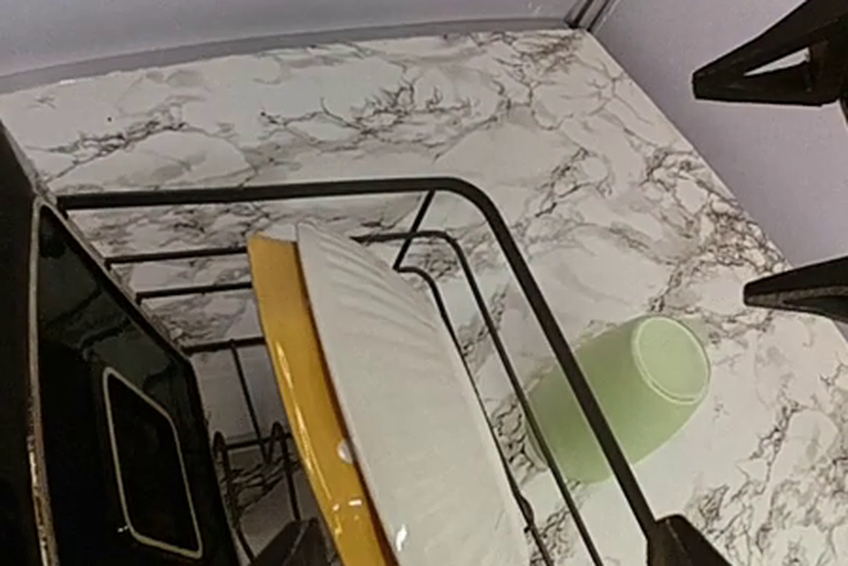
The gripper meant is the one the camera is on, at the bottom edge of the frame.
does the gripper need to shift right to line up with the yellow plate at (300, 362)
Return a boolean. false
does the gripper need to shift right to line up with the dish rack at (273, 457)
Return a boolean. false
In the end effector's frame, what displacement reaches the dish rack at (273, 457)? 11.3cm left; 15.7cm down; 17.2cm forward
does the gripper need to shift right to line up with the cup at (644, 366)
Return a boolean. true
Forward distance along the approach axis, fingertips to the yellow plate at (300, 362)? 7.0cm
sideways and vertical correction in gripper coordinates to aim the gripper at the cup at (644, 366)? 8.5cm right; 11.8cm down
